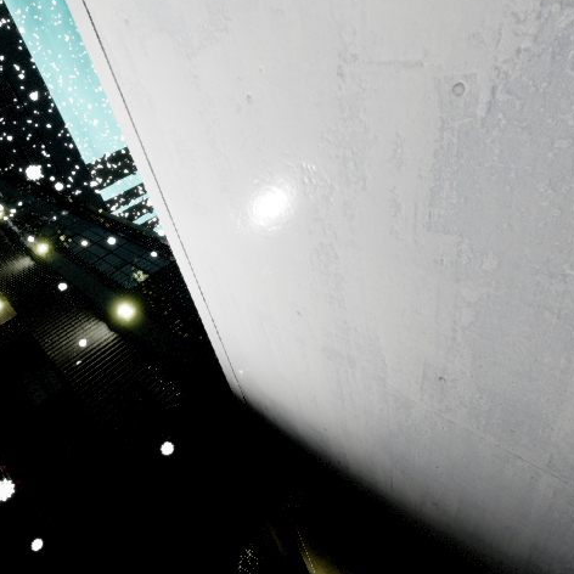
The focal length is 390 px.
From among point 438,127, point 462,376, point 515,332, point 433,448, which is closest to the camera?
point 438,127

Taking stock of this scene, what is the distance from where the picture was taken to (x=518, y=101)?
1267mm

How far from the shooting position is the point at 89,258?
448 inches

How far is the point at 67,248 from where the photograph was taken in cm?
1202

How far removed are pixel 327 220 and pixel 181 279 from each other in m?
7.62

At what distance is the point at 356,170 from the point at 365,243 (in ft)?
1.31

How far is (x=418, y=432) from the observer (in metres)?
2.75

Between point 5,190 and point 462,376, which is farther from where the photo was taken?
point 5,190

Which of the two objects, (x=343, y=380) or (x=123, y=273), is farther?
(x=123, y=273)

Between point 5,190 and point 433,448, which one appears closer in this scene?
point 433,448

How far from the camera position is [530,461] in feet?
7.20

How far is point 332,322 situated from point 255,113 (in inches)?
55.5

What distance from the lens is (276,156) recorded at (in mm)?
2099

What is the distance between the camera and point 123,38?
2384 mm

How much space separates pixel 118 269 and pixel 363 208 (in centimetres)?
997

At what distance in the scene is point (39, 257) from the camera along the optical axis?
465 inches

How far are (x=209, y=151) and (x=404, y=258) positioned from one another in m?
1.41

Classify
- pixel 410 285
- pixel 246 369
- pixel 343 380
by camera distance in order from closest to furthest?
pixel 410 285, pixel 343 380, pixel 246 369

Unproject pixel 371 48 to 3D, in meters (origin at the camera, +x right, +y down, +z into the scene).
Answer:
(0.31, -0.89, 1.45)

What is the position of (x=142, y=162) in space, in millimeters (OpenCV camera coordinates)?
(-1234, -1066, 3179)

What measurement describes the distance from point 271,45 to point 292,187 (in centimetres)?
70

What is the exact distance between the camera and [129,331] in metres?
8.02

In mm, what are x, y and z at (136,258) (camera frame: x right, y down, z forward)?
(-4335, -829, 10786)
